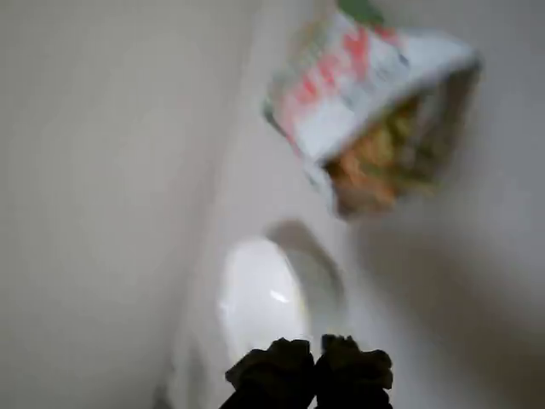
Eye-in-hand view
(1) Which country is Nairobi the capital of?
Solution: Kenya
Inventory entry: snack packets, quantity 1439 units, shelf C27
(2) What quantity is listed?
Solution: 1439 units
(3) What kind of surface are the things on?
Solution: They are on a plain, pale surface that looks white or light grey.
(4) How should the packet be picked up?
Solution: Grip it gently and keep its opening facing up so that nothing spills out.
(5) how far away is the bowl located at (256, 298) from the camera in this shot
Solution: 32.5 cm
(6) Next, the distance between the spot at pixel (155, 158) and the bowl located at (256, 298).
Solution: 27.3 cm
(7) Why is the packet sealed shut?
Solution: It isn't sealed; the packet is open and its contents can be seen inside.
(8) What's the depth to the spot at pixel (195, 140)?
Solution: 54.2 cm
